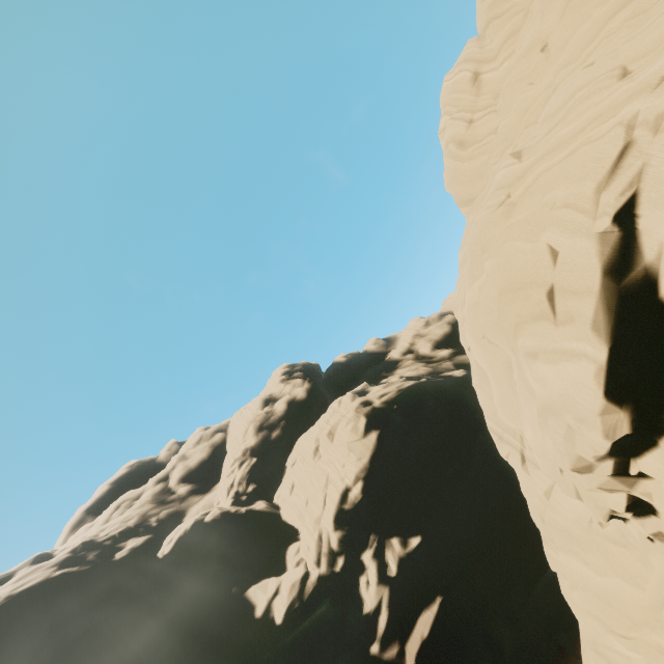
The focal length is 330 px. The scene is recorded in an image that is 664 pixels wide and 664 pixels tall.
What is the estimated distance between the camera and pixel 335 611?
140ft

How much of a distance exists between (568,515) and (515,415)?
22.1ft

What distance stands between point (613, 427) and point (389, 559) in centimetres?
3982

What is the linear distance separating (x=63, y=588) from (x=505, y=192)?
76.3 metres

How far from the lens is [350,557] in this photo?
143 feet

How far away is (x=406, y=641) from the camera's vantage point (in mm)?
36250

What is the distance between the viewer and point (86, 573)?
177 ft

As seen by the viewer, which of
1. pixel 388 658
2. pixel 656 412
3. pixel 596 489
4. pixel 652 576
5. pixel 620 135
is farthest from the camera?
pixel 388 658

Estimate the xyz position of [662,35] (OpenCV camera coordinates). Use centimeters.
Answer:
(943, -845, 948)

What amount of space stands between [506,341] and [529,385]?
179 centimetres

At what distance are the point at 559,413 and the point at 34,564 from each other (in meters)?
84.2

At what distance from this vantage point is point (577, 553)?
17344 millimetres

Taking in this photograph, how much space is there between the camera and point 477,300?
14680 millimetres

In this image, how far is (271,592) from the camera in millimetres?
44344

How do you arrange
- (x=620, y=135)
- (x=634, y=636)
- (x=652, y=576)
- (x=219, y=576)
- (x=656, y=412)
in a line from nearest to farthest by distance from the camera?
(x=620, y=135)
(x=656, y=412)
(x=652, y=576)
(x=634, y=636)
(x=219, y=576)

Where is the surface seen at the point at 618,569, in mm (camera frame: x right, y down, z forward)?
(13089, 10817, 15148)

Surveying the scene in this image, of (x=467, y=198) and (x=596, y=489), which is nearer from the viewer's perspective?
(x=596, y=489)

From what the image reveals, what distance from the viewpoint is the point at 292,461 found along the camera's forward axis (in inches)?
2345

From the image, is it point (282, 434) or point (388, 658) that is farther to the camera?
point (282, 434)

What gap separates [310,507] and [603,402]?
47131 millimetres

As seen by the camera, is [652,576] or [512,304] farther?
[652,576]

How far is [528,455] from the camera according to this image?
18.2 m

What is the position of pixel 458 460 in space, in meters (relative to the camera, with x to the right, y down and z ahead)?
(18.08, 18.38, 47.62)
